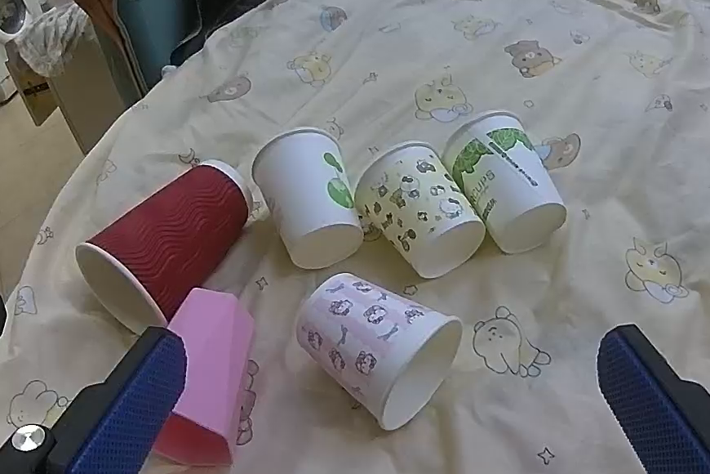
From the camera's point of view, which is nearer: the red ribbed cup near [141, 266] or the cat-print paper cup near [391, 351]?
The cat-print paper cup is closest.

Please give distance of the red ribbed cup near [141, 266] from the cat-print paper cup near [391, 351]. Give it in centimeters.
I get 16.3 cm.

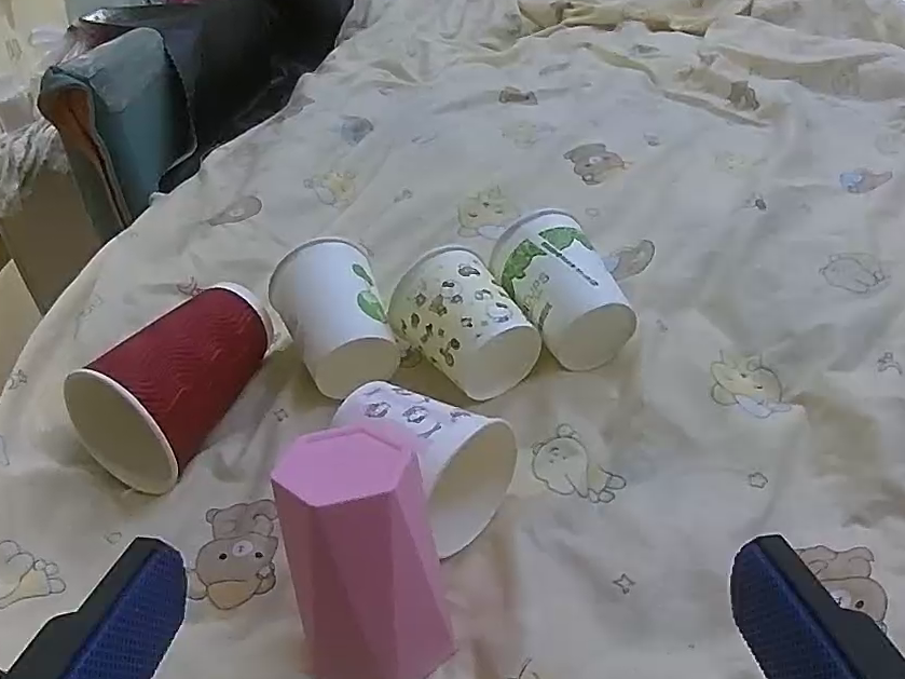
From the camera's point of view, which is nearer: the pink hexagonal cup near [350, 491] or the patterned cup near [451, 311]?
The pink hexagonal cup is closest.

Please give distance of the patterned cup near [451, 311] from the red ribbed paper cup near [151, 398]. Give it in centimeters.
I get 17.0 cm.

